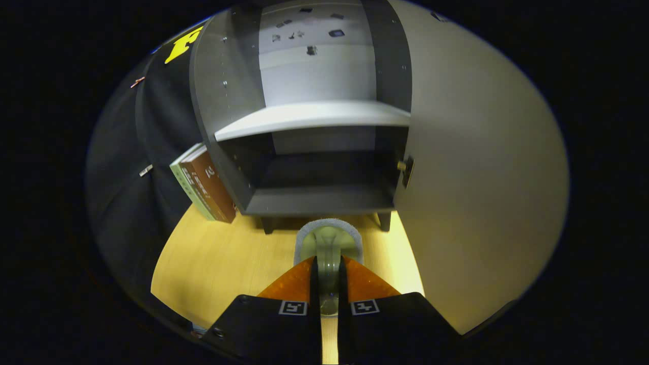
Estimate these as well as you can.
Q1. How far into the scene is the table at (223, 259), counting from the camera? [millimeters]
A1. Along the camera's viewing axis, the table at (223, 259) is 340 mm out.

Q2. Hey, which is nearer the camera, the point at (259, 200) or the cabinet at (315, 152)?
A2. Of the cabinet at (315, 152) and the point at (259, 200), the one nearer the lens is the point at (259, 200).

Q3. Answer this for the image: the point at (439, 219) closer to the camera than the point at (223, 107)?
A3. yes

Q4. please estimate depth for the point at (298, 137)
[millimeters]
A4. The distance between the lens and the point at (298, 137) is 507 mm.

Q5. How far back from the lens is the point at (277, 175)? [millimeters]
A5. The distance from the camera to the point at (277, 175) is 435 mm.

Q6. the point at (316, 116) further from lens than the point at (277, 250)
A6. no

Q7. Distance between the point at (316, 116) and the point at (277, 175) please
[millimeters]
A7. The Euclidean distance from the point at (316, 116) to the point at (277, 175) measures 254 mm.

